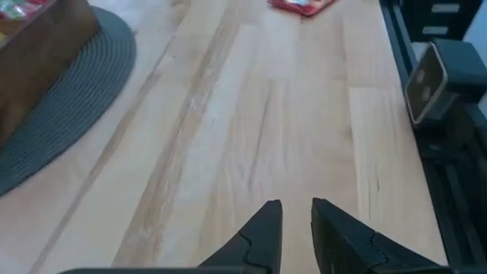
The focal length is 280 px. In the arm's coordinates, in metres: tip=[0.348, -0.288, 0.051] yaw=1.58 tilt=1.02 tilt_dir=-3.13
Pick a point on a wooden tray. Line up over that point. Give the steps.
Wooden tray: pixel (33, 56)
Spot straight below the gripper: (287, 258)
Offset right in the image ≈ -0.224 m
Offset up in the image ≈ 0.174 m
Image right, in the arm's axes = (cos(yaw), sin(yaw)) = (cos(1.58), sin(1.58)) = (-0.009, 1.000)
Image up, in the arm's axes = (-sin(yaw), cos(yaw)) = (-1.000, -0.009)
Move = offset right × image right + offset up × image up = -0.224 × (-0.009, 1.000) + 0.174 × (-1.000, -0.009) = (-0.172, -0.226) m
Target = tip + move = (0.348, -0.288) + (-0.172, -0.226) = (0.176, -0.514) m
Length of the move = √((-0.172)² + (-0.226)²) = 0.284 m
Lined up before the move (within 0.02 m)? 0.284 ≥ 0.02, so no
